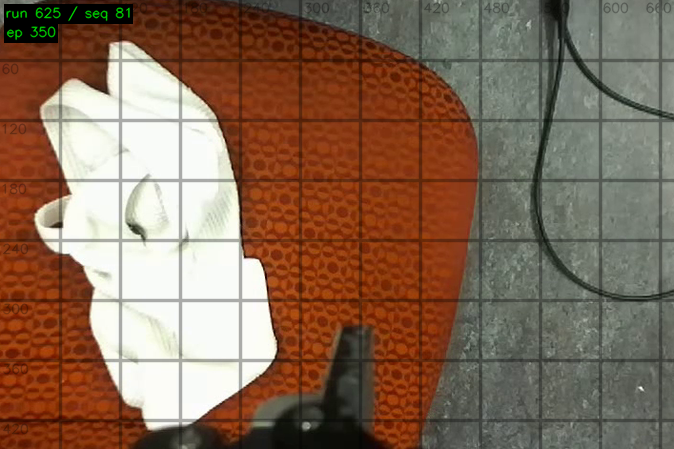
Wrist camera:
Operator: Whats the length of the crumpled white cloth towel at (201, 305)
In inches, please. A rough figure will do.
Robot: 13
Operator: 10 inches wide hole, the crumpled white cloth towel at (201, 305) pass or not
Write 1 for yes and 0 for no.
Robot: 1
